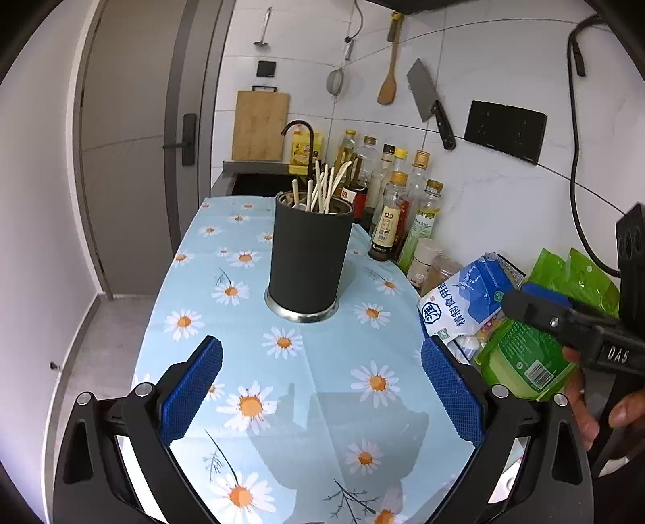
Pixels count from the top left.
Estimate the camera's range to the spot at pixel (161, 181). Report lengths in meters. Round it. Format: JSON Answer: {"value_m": 1.08}
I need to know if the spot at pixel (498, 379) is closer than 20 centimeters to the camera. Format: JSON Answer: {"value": false}
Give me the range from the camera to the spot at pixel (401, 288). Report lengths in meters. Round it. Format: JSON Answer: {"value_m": 0.47}
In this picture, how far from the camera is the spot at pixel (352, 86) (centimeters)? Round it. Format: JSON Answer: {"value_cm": 86}
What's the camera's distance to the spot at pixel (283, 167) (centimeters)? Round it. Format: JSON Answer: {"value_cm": 119}
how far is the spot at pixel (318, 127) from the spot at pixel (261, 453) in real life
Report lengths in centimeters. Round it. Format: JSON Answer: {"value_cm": 132}
